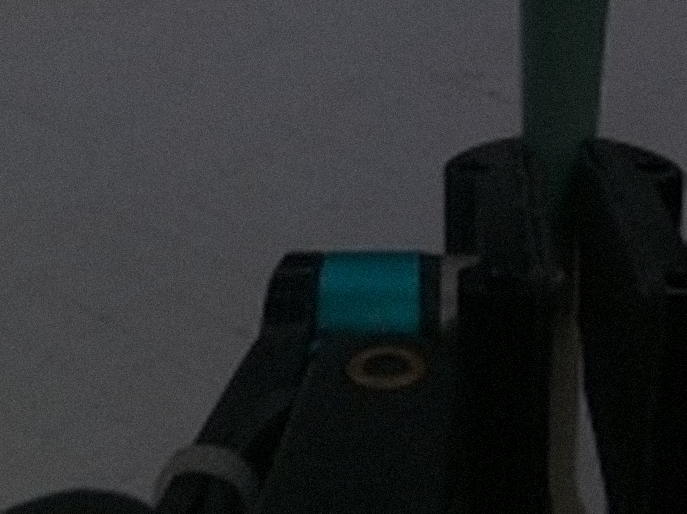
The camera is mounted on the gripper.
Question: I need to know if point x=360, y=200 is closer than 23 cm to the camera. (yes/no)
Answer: No

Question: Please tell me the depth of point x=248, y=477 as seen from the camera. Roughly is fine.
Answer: The camera is separated from point x=248, y=477 by 7 cm.

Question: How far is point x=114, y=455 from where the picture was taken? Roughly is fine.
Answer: Point x=114, y=455 appears at a camera distance of 25 cm.

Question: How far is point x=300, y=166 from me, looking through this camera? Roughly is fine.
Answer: Measured from the camera, point x=300, y=166 is 36 cm away.

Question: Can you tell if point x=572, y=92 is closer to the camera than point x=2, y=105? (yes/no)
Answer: Yes

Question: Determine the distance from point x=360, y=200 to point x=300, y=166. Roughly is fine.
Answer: The actual distance between point x=360, y=200 and point x=300, y=166 is close to 3 cm.

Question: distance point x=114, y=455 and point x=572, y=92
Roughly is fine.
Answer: The straight-line distance between point x=114, y=455 and point x=572, y=92 is 19 cm.

